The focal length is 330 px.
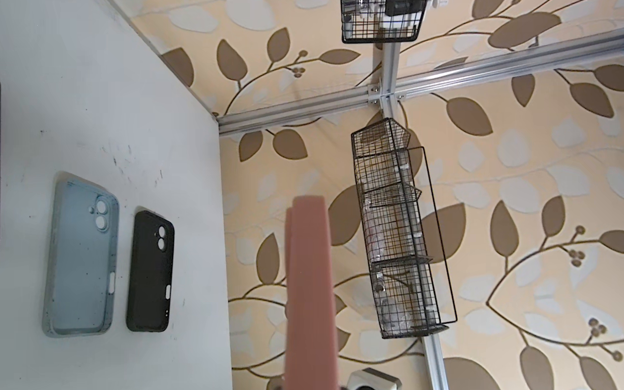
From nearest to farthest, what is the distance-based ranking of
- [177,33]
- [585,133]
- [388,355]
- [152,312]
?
[152,312]
[177,33]
[388,355]
[585,133]

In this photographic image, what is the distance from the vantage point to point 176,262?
20.49 inches

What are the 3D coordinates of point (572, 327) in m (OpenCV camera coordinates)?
(0.505, 0.242, 0.620)

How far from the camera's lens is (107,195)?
1.297 feet

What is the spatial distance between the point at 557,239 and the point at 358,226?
40.6 centimetres

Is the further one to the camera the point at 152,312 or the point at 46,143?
the point at 152,312

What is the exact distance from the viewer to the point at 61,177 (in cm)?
34.4

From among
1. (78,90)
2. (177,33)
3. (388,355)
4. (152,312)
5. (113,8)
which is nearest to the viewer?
(78,90)

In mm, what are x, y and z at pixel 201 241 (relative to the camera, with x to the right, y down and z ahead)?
(-206, 83, 609)

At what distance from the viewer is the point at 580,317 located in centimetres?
62.3

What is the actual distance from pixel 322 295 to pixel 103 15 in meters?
0.54

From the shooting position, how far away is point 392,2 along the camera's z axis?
0.36 m

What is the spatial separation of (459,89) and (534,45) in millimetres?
166

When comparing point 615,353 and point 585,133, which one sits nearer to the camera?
point 615,353

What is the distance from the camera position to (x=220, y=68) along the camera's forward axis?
0.68 metres

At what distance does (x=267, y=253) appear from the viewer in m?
0.77

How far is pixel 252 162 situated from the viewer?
2.741 feet

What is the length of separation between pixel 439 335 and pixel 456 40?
1.853ft

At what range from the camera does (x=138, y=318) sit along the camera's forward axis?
407 mm

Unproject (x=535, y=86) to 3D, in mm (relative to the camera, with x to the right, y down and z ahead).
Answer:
(506, -226, 760)

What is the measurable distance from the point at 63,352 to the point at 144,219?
18.6 centimetres

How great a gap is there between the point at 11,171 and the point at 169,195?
245 mm

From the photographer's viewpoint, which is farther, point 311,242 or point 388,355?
point 388,355
